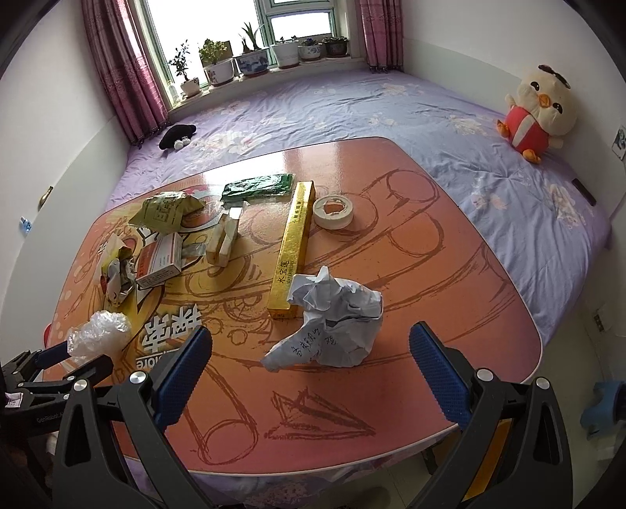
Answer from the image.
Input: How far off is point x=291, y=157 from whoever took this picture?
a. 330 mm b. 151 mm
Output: a
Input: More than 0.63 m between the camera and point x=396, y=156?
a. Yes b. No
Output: b
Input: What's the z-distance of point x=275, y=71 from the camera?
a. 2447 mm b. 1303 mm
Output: b
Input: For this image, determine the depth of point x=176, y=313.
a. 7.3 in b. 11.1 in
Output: a
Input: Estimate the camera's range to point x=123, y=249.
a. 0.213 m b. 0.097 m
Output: a
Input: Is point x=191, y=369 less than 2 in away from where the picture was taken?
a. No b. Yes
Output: a
